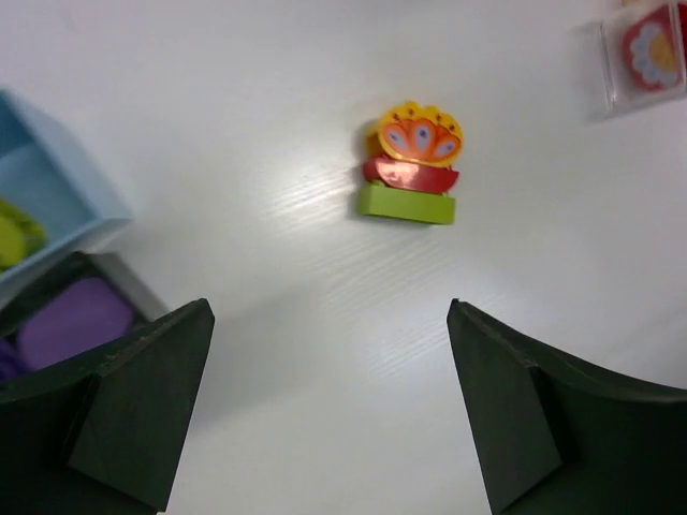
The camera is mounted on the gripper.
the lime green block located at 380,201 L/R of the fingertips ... right
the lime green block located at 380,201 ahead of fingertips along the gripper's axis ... 13.2cm
